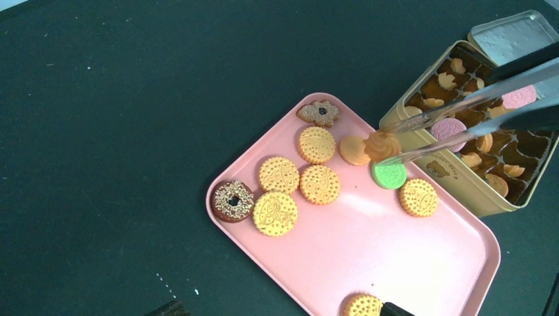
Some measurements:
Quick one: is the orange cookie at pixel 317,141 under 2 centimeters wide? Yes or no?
no

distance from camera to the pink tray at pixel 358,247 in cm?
Maybe 31.9 centimeters.

